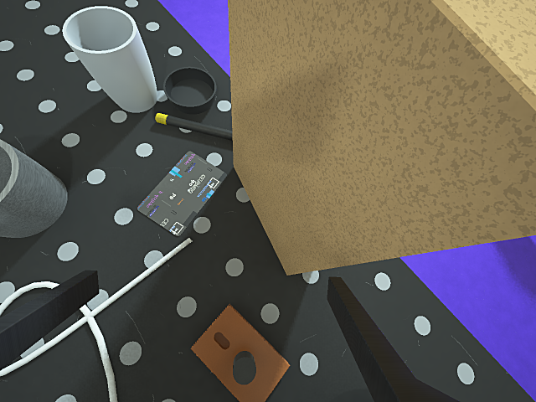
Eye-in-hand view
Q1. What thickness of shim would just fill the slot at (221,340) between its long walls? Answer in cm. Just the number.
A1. 0.8

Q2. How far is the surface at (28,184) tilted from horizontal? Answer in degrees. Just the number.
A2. 89

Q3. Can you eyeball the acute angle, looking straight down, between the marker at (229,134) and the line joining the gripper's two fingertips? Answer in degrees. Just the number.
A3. 10

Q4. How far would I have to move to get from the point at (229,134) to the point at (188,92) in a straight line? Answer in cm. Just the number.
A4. 8.2

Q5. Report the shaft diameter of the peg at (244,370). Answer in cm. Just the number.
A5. 1.8

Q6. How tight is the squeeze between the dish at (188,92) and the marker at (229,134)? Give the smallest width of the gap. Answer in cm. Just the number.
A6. 1.1

